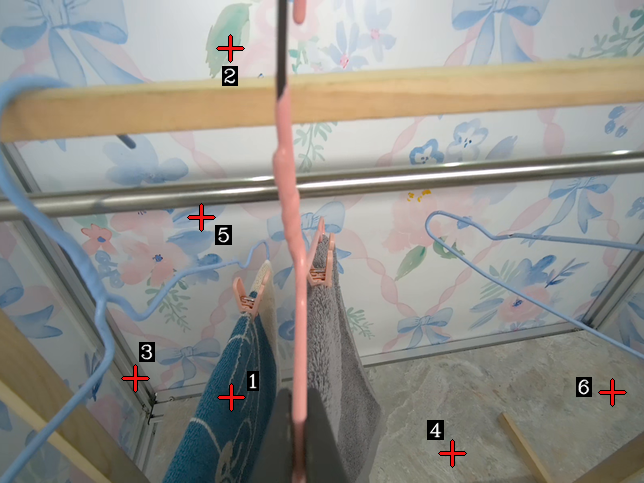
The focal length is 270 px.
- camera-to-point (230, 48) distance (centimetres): 33.9
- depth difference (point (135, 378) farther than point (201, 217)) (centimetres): 11.3
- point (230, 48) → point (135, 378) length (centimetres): 62.0
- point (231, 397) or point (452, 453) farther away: point (452, 453)
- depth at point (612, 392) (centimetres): 65.4
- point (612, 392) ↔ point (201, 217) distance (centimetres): 93.8
